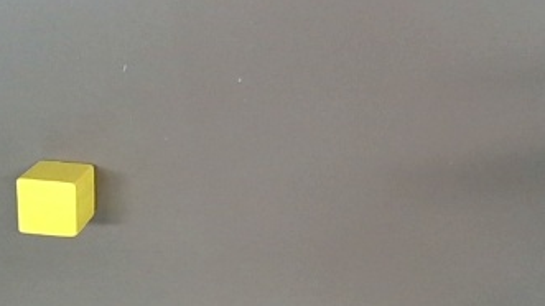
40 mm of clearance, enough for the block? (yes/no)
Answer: No
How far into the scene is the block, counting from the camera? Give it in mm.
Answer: ~523 mm
